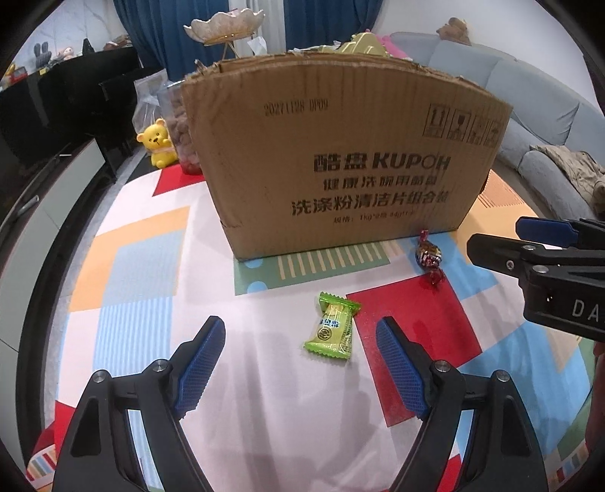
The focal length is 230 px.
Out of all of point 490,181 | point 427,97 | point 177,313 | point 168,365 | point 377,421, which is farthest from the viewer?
point 490,181

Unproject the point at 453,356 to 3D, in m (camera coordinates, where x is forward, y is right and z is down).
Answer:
(0.141, 0.120, 0.077)

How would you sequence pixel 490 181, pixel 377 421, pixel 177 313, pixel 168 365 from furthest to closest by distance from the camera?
pixel 490 181 → pixel 177 313 → pixel 377 421 → pixel 168 365

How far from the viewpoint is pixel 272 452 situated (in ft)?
0.368

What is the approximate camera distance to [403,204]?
0.172 m

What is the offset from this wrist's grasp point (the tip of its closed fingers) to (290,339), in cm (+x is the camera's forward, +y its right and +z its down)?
(3.2, -0.7, 2.5)

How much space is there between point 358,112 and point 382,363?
0.163 meters

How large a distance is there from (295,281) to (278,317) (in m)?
0.034

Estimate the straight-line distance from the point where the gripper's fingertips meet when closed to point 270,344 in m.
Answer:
0.047

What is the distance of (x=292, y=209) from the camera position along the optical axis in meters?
0.162

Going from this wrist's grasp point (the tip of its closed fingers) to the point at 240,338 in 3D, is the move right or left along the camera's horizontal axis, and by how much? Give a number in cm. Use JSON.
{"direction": "left", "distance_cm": 4.5}

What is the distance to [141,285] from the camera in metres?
0.197

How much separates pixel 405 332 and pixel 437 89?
0.563 feet

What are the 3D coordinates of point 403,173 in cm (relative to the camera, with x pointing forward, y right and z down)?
(14.6, 7.3, -6.0)

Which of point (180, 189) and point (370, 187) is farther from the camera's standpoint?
point (180, 189)

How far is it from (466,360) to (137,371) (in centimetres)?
27.1

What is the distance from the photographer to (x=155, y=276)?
0.203 metres

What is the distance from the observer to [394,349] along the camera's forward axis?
9.3 cm

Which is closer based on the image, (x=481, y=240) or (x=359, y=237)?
(x=481, y=240)

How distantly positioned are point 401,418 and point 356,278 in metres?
0.118

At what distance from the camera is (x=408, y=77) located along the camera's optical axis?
0.091 metres

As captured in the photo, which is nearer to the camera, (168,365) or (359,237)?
(168,365)

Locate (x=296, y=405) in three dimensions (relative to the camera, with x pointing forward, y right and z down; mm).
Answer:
(133, -2, 99)

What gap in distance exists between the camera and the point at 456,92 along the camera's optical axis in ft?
0.311

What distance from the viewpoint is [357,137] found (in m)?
0.122

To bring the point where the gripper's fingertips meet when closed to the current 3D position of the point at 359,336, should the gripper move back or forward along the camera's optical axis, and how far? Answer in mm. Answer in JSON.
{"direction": "forward", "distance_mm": 30}

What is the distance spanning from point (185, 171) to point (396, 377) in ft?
1.195
